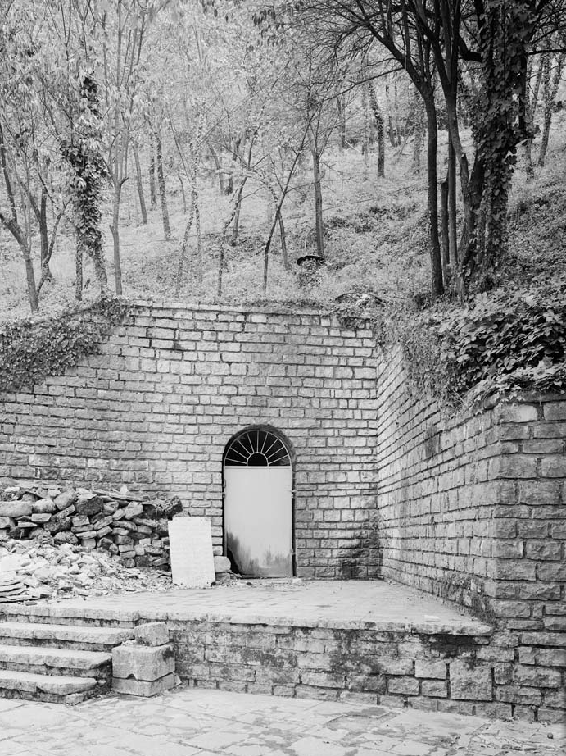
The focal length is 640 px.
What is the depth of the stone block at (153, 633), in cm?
565.2
